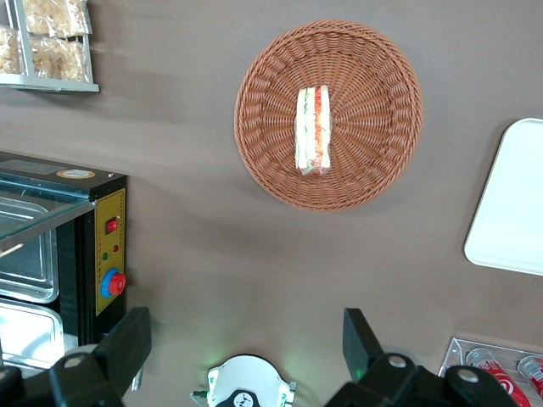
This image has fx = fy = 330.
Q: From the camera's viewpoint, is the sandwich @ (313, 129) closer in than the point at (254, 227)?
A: yes
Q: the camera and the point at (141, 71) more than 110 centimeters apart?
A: no
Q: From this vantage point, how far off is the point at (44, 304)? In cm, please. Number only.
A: 61.9
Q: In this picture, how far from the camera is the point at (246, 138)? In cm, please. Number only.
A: 55.1
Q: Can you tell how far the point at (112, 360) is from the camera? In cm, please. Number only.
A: 11.4
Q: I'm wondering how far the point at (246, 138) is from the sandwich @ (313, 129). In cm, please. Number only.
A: 12.0
